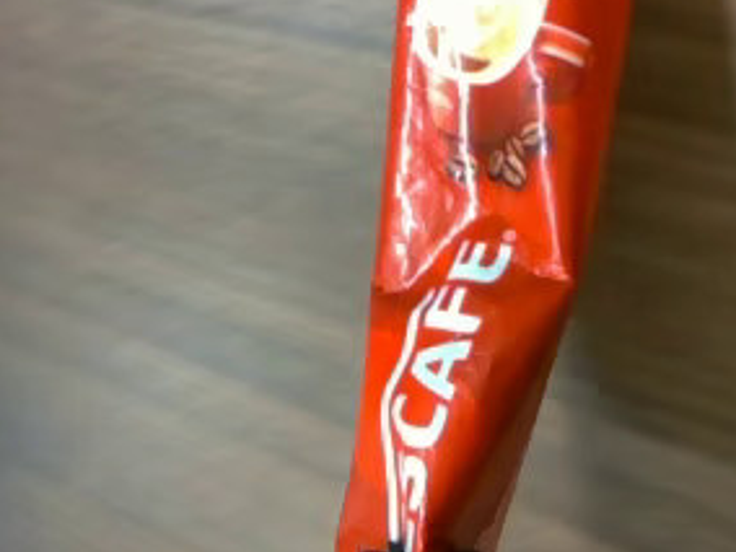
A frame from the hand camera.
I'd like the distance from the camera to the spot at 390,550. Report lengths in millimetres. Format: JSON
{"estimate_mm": 85}
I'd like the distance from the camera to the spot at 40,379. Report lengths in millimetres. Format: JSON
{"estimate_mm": 189}
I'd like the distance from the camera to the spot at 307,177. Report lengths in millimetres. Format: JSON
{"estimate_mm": 136}
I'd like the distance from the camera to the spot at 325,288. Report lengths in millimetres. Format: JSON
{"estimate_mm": 141}
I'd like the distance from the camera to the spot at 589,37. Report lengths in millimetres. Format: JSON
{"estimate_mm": 84}
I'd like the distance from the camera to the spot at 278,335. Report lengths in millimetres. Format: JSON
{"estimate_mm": 149}
